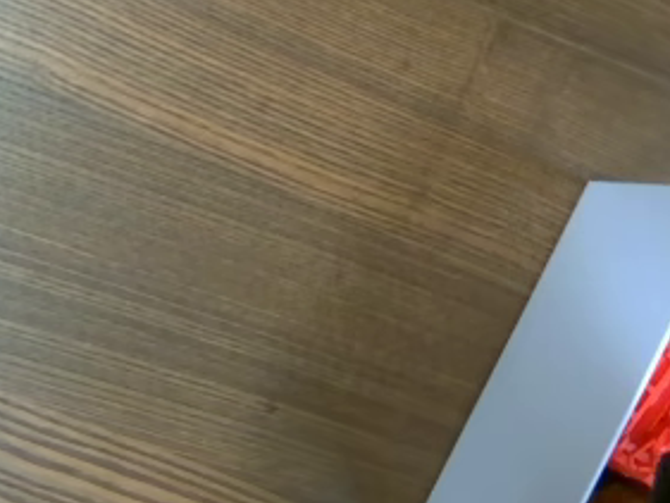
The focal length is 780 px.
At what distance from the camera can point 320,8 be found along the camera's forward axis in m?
0.311

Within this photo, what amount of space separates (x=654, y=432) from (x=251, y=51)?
0.680 ft

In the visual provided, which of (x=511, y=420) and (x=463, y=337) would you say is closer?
(x=511, y=420)

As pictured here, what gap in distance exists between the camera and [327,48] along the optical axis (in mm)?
313

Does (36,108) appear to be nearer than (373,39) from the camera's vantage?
Yes

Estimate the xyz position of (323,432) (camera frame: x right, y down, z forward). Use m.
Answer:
(-0.006, 0.076, 0.330)

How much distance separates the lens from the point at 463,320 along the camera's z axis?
1.107ft

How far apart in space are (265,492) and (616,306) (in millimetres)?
159

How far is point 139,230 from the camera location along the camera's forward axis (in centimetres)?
30.6

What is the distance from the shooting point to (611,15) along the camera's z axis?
0.337 metres

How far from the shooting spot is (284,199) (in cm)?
31.6

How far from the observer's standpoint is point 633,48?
1.118ft

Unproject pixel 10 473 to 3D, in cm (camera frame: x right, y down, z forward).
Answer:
(-13.0, 8.9, 30.5)

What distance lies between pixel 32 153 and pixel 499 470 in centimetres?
21.8

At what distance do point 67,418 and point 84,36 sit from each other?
0.152 metres

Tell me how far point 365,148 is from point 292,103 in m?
0.036

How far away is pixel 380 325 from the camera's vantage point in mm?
330

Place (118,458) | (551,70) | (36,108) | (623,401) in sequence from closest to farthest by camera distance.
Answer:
(623,401) → (36,108) → (118,458) → (551,70)

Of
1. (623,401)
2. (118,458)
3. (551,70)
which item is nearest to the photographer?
(623,401)

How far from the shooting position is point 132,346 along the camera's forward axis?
1.016ft

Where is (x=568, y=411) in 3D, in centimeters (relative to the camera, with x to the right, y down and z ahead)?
(8.1, 5.6, 27.9)

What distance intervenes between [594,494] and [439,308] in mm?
94
